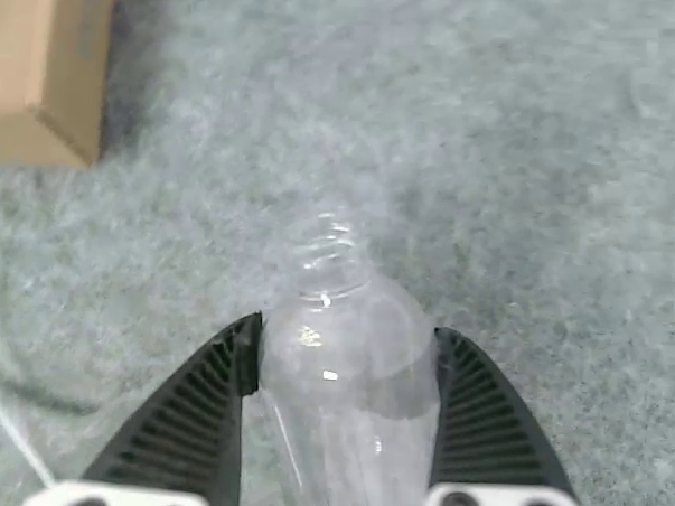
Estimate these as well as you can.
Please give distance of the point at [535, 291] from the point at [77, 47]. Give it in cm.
21.9
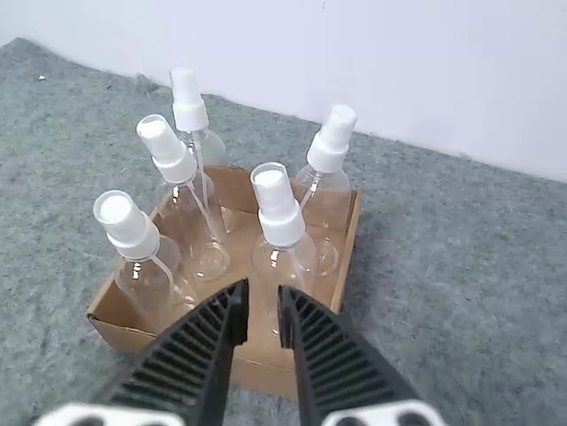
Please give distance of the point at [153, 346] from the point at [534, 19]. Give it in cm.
35.9
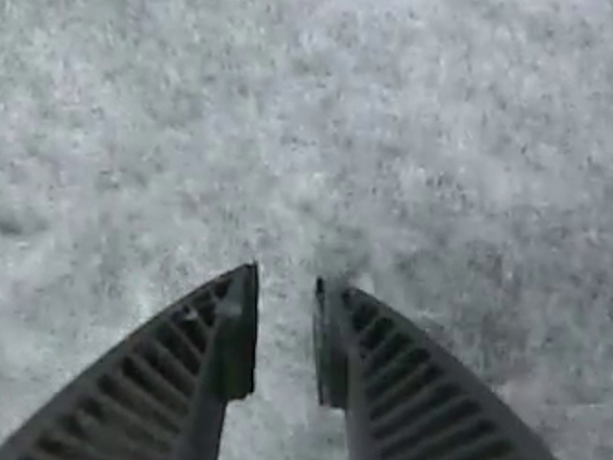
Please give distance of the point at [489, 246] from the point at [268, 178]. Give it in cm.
4.5
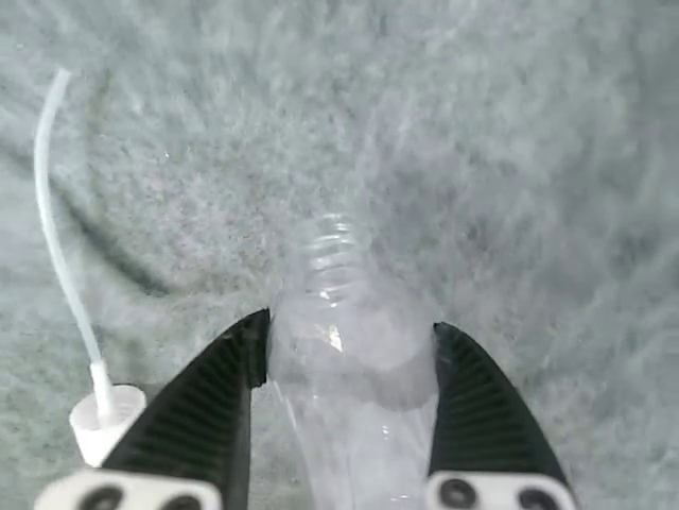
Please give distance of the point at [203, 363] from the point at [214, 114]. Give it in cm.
7.9
